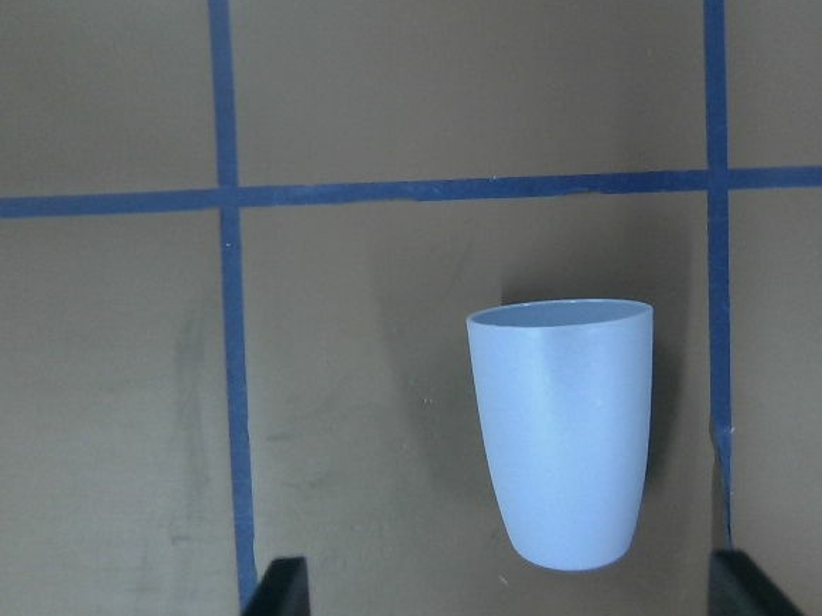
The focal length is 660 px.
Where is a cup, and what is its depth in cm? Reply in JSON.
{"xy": [560, 367], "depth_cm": 25.2}
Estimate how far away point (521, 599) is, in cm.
33.3
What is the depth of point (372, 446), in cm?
32.9
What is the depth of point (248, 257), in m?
0.322
